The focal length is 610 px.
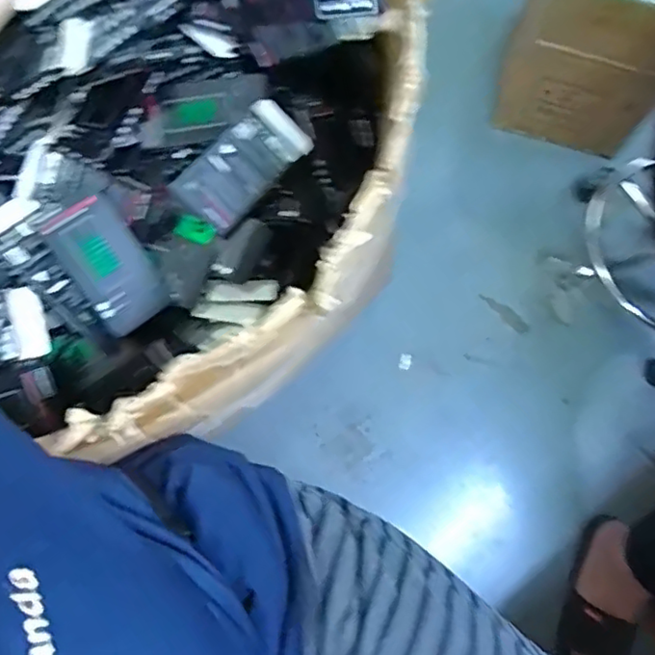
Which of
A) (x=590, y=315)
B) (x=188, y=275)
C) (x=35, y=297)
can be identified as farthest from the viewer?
(x=590, y=315)

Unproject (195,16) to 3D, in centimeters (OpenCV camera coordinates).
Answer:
(-15.1, -35.4, 68.7)

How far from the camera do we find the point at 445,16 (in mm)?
1206

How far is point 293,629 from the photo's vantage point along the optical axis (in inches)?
15.04

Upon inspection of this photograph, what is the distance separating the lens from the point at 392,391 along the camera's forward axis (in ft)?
3.22

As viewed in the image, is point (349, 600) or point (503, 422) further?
point (503, 422)

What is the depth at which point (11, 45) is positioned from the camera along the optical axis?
653mm

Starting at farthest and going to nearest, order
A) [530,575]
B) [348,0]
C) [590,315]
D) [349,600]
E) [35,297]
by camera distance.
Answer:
1. [590,315]
2. [530,575]
3. [35,297]
4. [349,600]
5. [348,0]

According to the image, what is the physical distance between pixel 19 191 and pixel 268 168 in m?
0.27

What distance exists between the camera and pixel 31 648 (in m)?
0.18

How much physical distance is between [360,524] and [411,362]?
1.765 ft

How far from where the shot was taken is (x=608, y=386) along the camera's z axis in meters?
1.03

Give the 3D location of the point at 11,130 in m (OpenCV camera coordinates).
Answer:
(-0.344, -0.215, 0.663)

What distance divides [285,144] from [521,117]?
575mm

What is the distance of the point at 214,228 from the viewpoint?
0.69m

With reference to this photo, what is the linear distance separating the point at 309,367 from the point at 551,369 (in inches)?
16.62

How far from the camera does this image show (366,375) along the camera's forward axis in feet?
3.27

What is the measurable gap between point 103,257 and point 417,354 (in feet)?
1.74

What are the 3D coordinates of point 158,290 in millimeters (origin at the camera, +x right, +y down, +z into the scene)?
(-189, -42, 684)

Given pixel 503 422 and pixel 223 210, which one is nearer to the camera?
pixel 223 210

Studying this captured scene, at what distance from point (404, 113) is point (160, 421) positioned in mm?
267

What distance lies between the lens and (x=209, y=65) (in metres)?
0.73

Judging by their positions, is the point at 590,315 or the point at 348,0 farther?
the point at 590,315
